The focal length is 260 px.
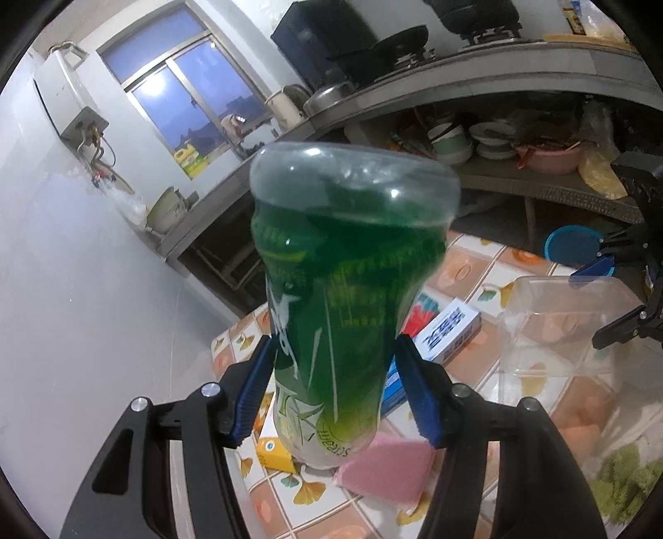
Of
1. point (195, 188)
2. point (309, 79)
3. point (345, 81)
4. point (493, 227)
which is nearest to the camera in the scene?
point (345, 81)

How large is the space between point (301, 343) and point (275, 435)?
0.312 meters

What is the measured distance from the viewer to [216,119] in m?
1.338

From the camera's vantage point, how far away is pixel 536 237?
2.367ft

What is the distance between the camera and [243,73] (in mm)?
1284

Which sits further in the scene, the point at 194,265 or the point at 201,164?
the point at 201,164

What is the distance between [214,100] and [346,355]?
6.299 ft

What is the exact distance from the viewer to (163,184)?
48.18 inches

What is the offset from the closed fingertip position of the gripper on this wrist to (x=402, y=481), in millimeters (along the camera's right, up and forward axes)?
(75, -176, 69)

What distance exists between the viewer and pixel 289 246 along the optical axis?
0.073 metres

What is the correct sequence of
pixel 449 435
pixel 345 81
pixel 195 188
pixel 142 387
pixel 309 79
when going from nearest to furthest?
1. pixel 449 435
2. pixel 142 387
3. pixel 345 81
4. pixel 309 79
5. pixel 195 188

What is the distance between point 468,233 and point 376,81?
788 millimetres

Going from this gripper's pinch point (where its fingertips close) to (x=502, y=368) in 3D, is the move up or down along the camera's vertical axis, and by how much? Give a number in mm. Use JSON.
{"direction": "down", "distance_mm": 73}

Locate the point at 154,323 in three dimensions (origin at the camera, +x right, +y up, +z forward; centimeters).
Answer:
(-44.8, -11.0, 52.7)

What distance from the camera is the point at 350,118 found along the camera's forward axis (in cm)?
89.8

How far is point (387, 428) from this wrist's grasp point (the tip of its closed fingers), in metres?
0.226

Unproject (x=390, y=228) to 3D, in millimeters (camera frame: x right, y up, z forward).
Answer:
(17, 15, 70)

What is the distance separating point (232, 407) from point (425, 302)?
0.351m

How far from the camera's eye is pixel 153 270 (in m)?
0.756

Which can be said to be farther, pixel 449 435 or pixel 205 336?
pixel 205 336

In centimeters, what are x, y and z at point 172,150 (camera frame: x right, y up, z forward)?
(-102.5, 83.4, 124.8)

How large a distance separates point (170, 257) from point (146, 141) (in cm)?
90.9

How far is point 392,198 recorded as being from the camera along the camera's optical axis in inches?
2.63

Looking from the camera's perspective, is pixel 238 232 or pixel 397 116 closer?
pixel 397 116

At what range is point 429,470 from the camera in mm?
204

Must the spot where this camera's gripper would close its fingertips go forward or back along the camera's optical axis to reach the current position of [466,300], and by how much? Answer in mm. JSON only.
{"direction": "forward", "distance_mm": 215}

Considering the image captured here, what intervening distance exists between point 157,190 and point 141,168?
0.195 meters
